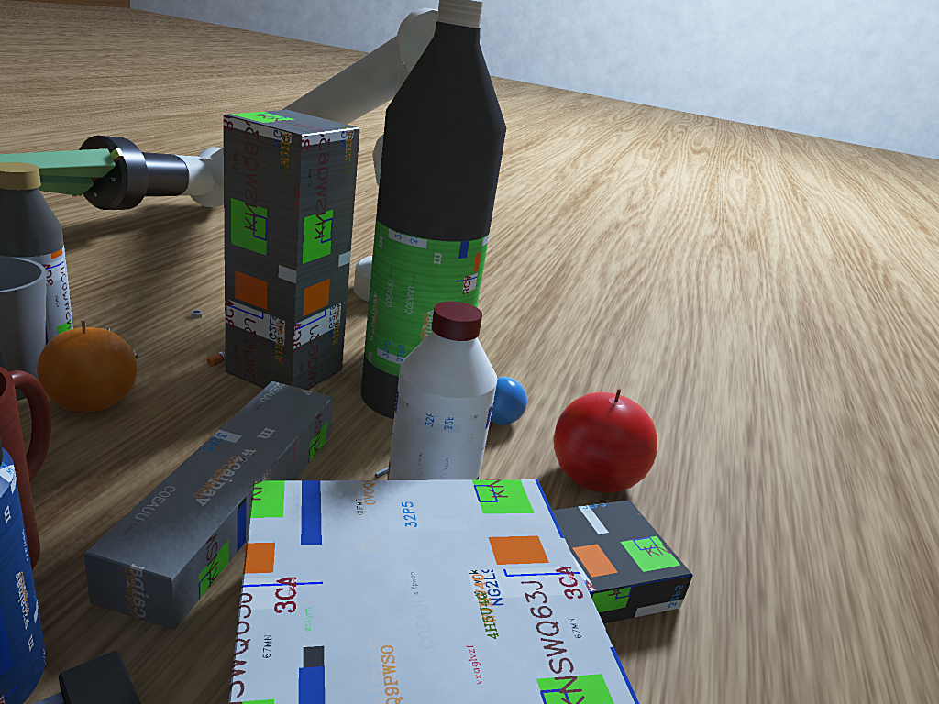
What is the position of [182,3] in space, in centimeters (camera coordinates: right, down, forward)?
(-161.2, -195.6, 394.3)

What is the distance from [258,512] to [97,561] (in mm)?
84

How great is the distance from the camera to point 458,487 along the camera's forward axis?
1.308 ft

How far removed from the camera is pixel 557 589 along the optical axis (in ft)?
1.111

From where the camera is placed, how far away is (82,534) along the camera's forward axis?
41.2 centimetres

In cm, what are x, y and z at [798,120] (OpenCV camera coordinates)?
(149.2, -105.1, 319.2)

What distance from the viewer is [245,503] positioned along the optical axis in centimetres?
41.2

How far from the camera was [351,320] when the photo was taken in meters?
0.729

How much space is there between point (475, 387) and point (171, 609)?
7.94 inches

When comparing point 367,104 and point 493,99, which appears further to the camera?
point 367,104

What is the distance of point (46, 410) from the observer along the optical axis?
1.353 ft

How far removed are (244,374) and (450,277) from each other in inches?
7.94

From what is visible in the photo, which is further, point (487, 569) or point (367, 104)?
point (367, 104)

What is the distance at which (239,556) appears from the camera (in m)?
0.415

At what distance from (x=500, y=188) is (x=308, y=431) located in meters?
0.964

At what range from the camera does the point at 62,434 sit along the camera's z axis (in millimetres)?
493

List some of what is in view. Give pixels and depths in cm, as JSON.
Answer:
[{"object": "box", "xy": [623, 560], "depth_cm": 41.8}, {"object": "bottle", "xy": [432, 196], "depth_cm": 49.0}]

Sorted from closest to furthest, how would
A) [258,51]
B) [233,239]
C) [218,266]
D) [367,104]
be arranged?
[233,239] → [367,104] → [218,266] → [258,51]
